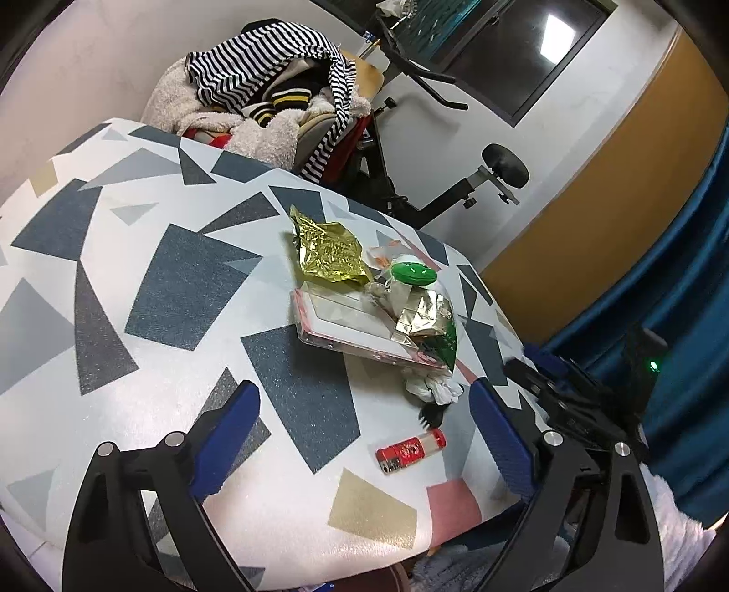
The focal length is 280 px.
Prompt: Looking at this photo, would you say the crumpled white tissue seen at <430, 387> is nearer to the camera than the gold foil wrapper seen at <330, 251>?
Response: yes

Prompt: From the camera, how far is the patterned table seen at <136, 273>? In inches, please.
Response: 7.6

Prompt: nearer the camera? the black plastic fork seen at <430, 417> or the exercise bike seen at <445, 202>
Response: black plastic fork

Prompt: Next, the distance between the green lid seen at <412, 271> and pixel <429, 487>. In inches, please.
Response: 8.5

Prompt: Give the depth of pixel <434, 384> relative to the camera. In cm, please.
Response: 27.0

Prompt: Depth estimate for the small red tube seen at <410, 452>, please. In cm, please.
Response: 22.7

